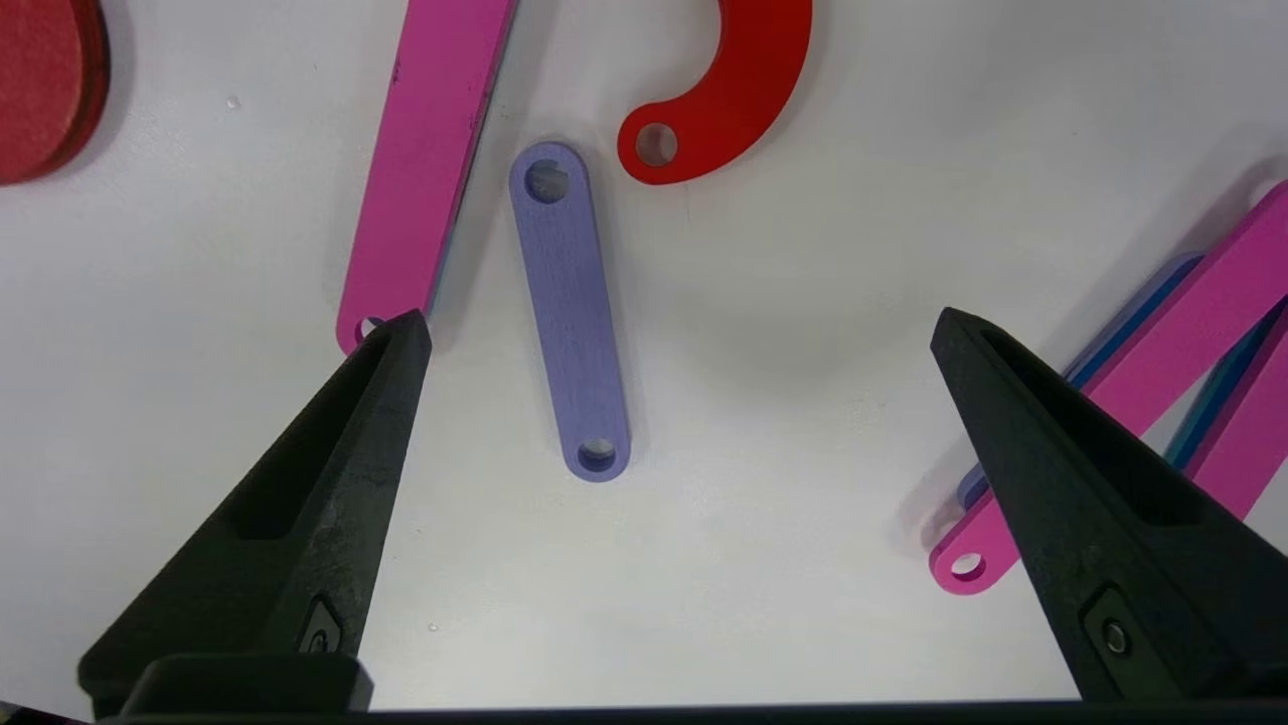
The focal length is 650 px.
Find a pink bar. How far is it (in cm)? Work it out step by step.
Location: (399, 189)
Opposite edges: (371, 162), (464, 184)
Span in the image = sqrt((464 - 371)**2 + (184 - 162)**2) = 96 px
Real span ~ 2.1 cm
Depth = focal length * real span / span in the image = 650 * 2.1 / 96 = 14.2 cm
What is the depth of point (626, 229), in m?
0.160
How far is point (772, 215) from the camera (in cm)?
15.8
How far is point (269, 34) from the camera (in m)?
0.146
